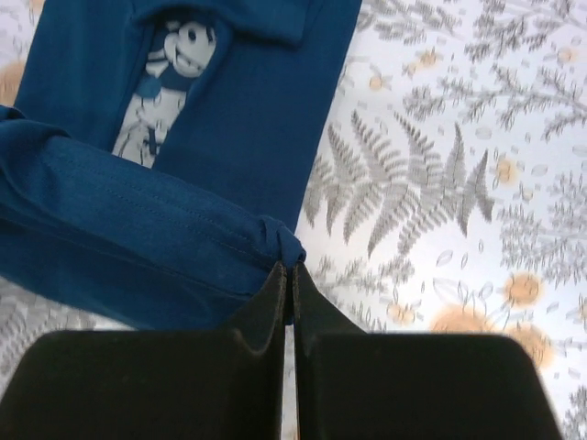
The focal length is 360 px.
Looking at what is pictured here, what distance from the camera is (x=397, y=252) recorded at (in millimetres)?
244

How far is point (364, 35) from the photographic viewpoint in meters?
0.26

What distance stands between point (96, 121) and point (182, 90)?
2.51 inches

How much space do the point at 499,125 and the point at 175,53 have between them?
0.24 meters

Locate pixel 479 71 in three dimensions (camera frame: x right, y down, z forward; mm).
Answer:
(132, -109, 254)

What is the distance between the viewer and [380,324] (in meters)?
0.24

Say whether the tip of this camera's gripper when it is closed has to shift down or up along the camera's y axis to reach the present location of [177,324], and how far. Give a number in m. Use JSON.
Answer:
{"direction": "down", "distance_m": 0.036}

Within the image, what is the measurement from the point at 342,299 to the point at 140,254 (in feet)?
0.45

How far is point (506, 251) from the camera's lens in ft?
0.79

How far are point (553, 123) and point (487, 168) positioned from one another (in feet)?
0.19

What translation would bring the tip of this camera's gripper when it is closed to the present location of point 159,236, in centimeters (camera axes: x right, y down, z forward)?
(-5.7, -1.4, 0.6)

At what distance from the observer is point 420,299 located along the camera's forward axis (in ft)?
0.79

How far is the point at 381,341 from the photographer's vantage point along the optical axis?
0.03m

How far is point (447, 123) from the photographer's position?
25.1 centimetres

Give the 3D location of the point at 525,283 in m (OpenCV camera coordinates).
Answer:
(0.155, 0.040, 0.239)

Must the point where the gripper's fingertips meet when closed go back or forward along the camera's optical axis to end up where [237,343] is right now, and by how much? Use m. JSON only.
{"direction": "back", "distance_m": 0.109}

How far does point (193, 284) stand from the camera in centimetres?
17.4

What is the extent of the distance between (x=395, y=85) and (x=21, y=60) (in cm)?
27.9

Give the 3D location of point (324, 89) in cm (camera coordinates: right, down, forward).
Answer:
(2.1, -9.4, 25.1)

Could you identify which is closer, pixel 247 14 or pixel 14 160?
pixel 14 160

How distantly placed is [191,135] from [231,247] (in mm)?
122

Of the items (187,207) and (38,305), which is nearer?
(187,207)

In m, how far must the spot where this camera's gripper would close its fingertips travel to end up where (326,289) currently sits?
0.10

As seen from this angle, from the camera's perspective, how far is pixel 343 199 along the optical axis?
24.9 cm

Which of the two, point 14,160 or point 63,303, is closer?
point 14,160
